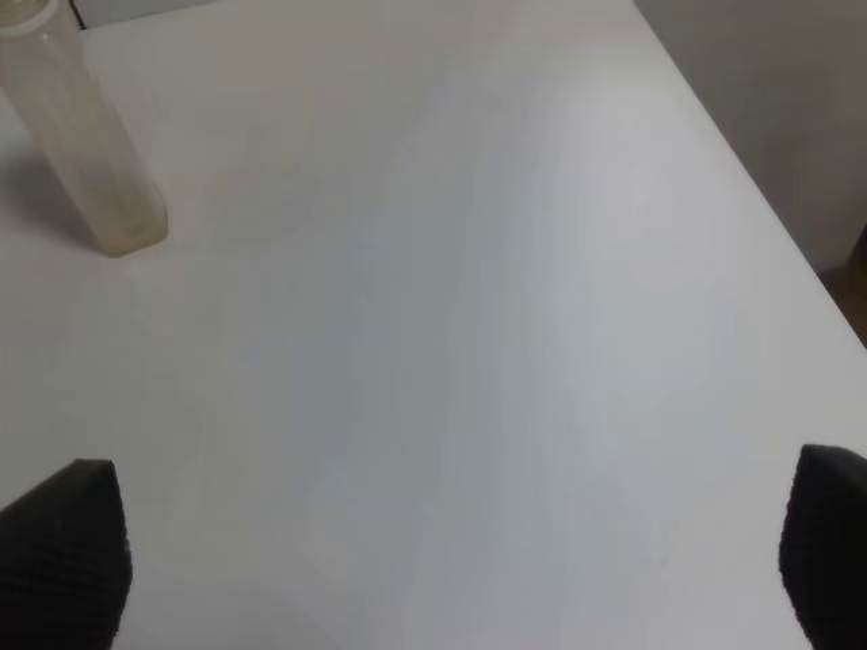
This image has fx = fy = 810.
### How far to the side of the end effector does the bottle seen at column 83, row 149 lie? Roughly is fine. Answer in a sentence.
To be in line with the bottle seen at column 83, row 149, the fingertips should slide 19 cm to the left.

